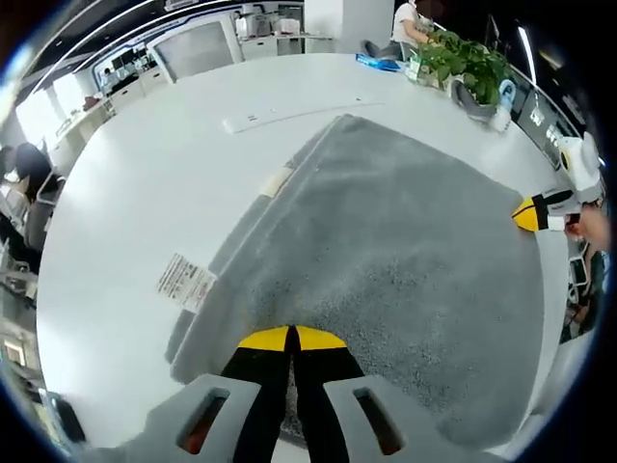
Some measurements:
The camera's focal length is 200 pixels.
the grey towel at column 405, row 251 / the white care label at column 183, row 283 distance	0.171 metres
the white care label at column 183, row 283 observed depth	0.135 metres
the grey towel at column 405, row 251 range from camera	0.141 metres
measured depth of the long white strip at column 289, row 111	0.276 metres
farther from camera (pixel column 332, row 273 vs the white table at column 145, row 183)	the white table at column 145, row 183
